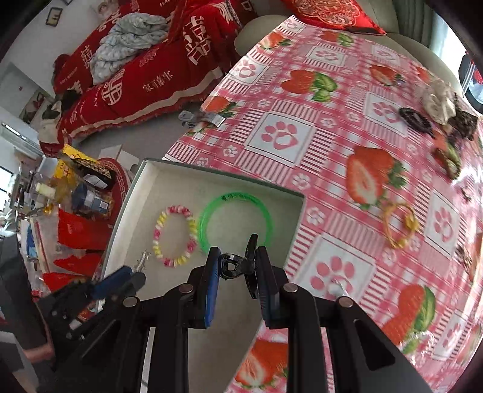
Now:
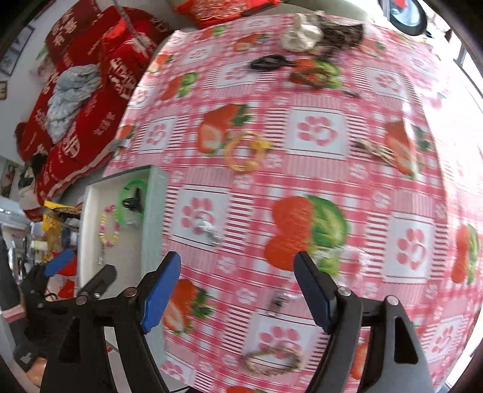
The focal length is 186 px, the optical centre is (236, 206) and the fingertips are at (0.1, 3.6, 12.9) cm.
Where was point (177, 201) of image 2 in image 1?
[310, 251]
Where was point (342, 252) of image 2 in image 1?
[423, 335]
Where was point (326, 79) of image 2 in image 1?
[456, 171]
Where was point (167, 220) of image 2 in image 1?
[290, 272]
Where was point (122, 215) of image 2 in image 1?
[205, 234]
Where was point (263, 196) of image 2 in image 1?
[398, 277]
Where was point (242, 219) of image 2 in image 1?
[376, 296]
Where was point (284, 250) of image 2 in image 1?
[395, 330]
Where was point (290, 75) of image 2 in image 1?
[434, 149]
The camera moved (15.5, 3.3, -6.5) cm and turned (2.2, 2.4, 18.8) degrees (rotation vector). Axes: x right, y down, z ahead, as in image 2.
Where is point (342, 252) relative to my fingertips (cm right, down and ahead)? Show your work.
Match in image 1: (423, 335)
Lens distortion: too large to triangulate
Depth ≈ 15.8 cm
Right of the camera ≈ 10.5 cm
Down from the camera ≈ 4.6 cm
From the fingertips = (right, down, depth) - fingertips = (10.5, 4.6, 15.8) - (0.1, 3.6, 12.9) = (10.4, 1.0, 2.9) cm
Between the fingers? no
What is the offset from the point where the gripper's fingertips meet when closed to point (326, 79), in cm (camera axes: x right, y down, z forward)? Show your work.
Match in image 1: (456, 171)
Lens distortion: too large to triangulate
Depth ≈ 19.1 cm
Right of the camera ≈ 12.5 cm
Down from the camera ≈ -17.7 cm
From the fingertips = (right, down, depth) - fingertips = (12.5, -17.7, 19.1) - (0.1, 3.6, 12.9) = (12.4, -21.3, 6.2) cm
Between the fingers? no
